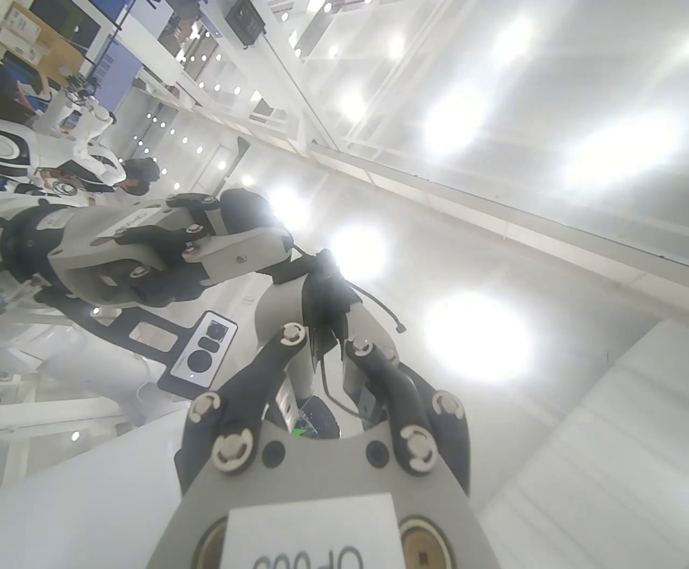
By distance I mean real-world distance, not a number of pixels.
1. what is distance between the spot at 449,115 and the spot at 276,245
Approximately 589.1 centimeters.
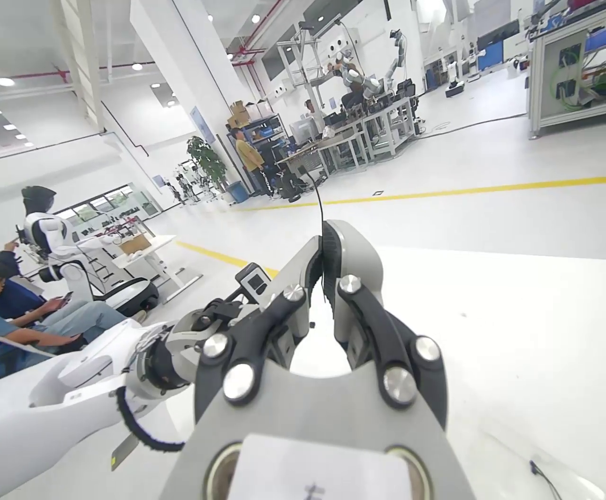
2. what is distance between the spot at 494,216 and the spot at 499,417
Approximately 174.1 centimeters.
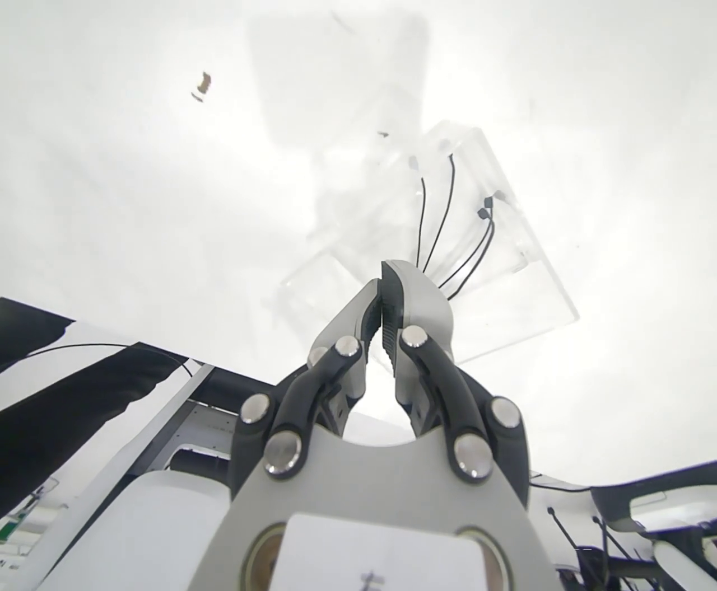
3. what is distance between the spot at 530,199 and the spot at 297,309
Approximately 15.3 centimeters.
